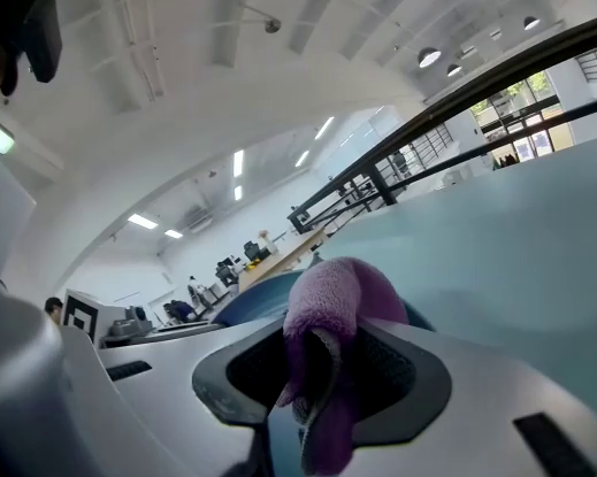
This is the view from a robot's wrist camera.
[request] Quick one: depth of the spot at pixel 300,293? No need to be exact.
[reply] 0.1 m
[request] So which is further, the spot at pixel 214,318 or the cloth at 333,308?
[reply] The spot at pixel 214,318
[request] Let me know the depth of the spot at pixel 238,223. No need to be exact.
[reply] 5.9 m
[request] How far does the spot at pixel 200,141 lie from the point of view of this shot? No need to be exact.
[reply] 1.9 m
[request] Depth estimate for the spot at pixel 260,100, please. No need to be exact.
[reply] 2.2 m
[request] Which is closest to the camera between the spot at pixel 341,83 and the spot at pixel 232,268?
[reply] The spot at pixel 341,83
